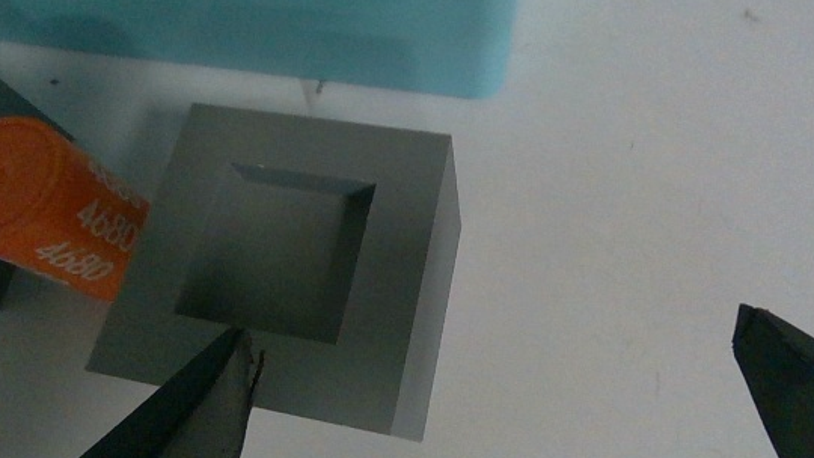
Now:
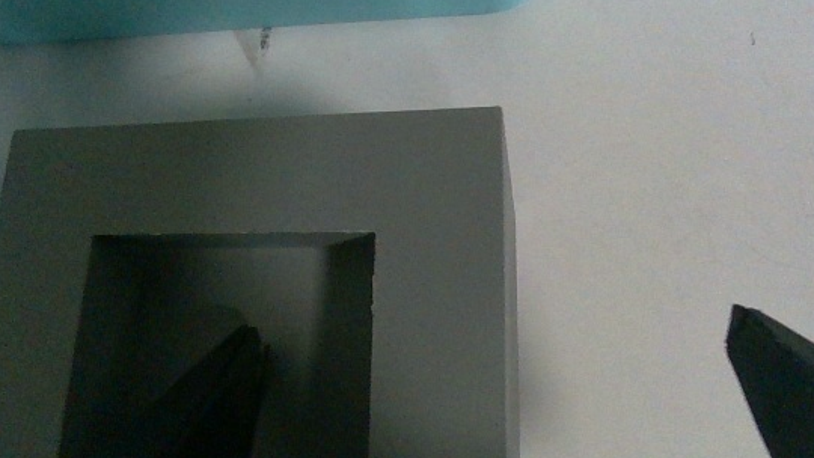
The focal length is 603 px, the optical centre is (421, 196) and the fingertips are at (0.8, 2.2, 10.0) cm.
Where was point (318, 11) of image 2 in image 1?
[359, 77]
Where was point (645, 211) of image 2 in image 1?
[544, 238]
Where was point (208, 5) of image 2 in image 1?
[289, 60]
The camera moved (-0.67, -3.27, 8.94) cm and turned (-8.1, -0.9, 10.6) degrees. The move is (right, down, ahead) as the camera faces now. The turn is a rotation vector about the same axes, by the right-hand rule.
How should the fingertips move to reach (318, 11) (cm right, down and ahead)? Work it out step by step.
Match in image 1: (359, 77)
Lens distortion: small
With the camera's turn undone = (359, 77) rotated by (8.1, 0.9, -10.6) degrees = (337, -1)
Disparity in x = 337 - 318 = 19 px
Pixels from centre = 337 - 421 = -84 px
Depth = (focal length × move right - pixels from centre × move ahead) / disparity = (603 × (-0.67) - (-84) × 8.94) / 19 = (-404.01 - (-750.96)) / 19 = 346.95 / 19 = 18.3 cm
Right of the camera = (x - centre x) × depth / focal length = (318 - 421) × 18.3 / 603 = -3.1 cm
Down from the camera = (y - centre y) × depth / focal length = (11 - 196) × 18.3 / 603 = -5.6 cm
From the fingertips = (right, down, depth) - fingertips = (-3.1, -5.6, 18.3) - (0.8, 2.2, 10.0) = (-3.9, -7.8, 8.3) cm
Would closing now pinch that exact spot? no
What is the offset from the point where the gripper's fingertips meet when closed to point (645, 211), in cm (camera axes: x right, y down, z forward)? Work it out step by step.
Match in image 1: (544, 238)
Lens distortion: small
With the camera's turn undone = (544, 238) rotated by (8.1, 0.9, -10.6) degrees = (552, 129)
Disparity in x = 552 - 645 = -93 px
Pixels from centre = 552 - 421 = 131 px
Depth = (focal length × move right - pixels from centre × move ahead) / disparity = (603 × (-0.67) - 131 × 8.94) / (-93) = (-404.01 - 1171.14) / (-93) = -1575.15 / (-93) = 16.9 cm
Right of the camera = (x - centre x) × depth / focal length = (645 - 421) × 16.9 / 603 = 6.3 cm
Down from the camera = (y - centre y) × depth / focal length = (211 - 196) × 16.9 / 603 = 0.4 cm
From the fingertips = (right, down, depth) - fingertips = (6.3, 0.4, 16.9) - (0.8, 2.2, 10.0) = (5.5, -1.8, 6.9) cm
Would closing now pinch that exact spot? no
